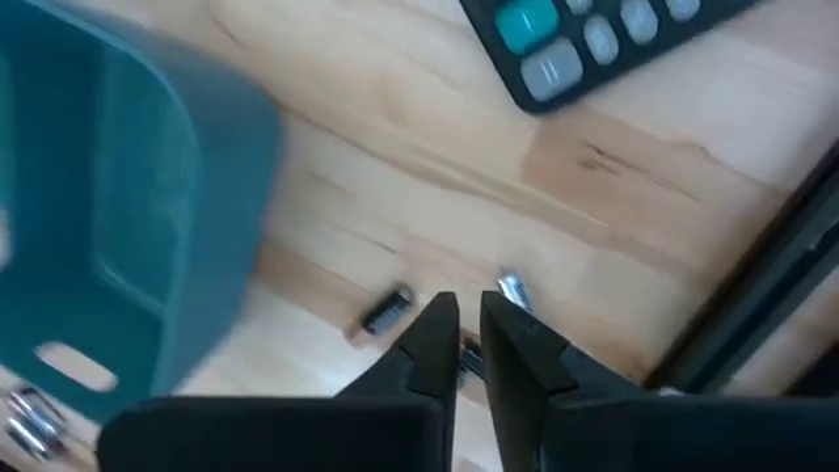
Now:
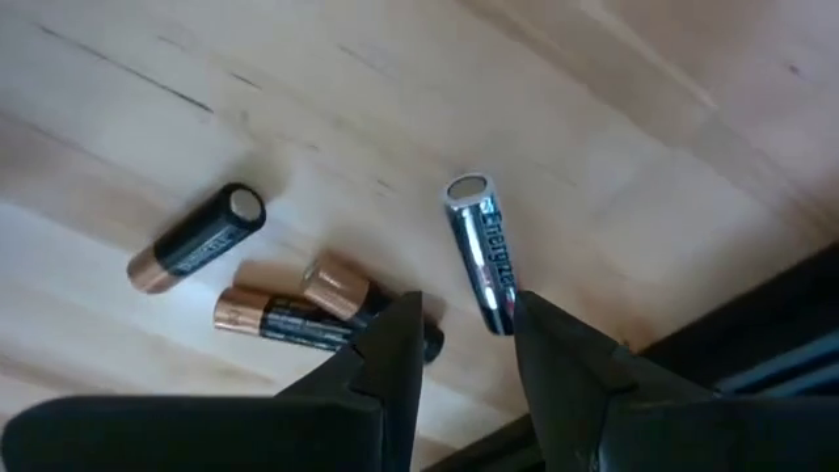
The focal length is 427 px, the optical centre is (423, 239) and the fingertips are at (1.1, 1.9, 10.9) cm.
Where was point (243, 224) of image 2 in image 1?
[406, 302]
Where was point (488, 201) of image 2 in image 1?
[514, 278]
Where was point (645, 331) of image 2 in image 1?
[638, 365]
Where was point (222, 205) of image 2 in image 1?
[396, 294]
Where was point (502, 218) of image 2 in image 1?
[525, 287]
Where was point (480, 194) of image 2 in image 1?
[511, 275]
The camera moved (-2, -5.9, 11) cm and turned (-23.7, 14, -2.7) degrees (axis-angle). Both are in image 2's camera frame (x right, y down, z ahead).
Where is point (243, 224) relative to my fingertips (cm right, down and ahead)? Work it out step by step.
Same point in image 1: (406, 302)
Lens distortion: small
Without the rotation = (406, 302) rotated by (23.7, -14, 2.7) degrees = (296, 116)
Disparity in y = 116 - 224 = -108 px
Pixels from centre = 116 - 239 = -123 px
Depth = (focal length * move down - pixels from centre * move ahead) / disparity = (427 * (-5.9) - (-123) * 11) / (-108) = (-2519.3 - (-1353)) / (-108) = -1166.3 / (-108) = 10.8 cm
Right of the camera = (x - centre x) * depth / focal length = (243 - 423) * 10.8 / 427 = -4.6 cm
Down from the camera = (y - centre y) * depth / focal length = (224 - 239) * 10.8 / 427 = -0.4 cm
Offset = (right, down, depth) - fingertips = (-4.6, -0.4, 10.8) - (1.1, 1.9, 10.9) = (-5.7, -2.3, -0.1) cm
Is that point where the fingertips would close? no
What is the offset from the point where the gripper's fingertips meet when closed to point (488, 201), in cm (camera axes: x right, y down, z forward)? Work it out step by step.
Same point in image 1: (514, 278)
Lens distortion: small
Without the rotation = (514, 278) rotated by (23.7, -14, 2.7) degrees = (411, 98)
Disparity in y = 98 - 201 = -103 px
Pixels from centre = 98 - 239 = -141 px
Depth = (focal length * move down - pixels from centre * move ahead) / disparity = (427 * (-5.9) - (-141) * 11) / (-103) = (-2519.3 - (-1551)) / (-103) = -968.3 / (-103) = 9.4 cm
Right of the camera = (x - centre x) * depth / focal length = (488 - 423) * 9.4 / 427 = 1.4 cm
Down from the camera = (y - centre y) * depth / focal length = (201 - 239) * 9.4 / 427 = -0.8 cm
Offset = (right, down, depth) - fingertips = (1.4, -0.8, 9.4) - (1.1, 1.9, 10.9) = (0.3, -2.7, -1.5) cm
Is that point where the fingertips would close? no
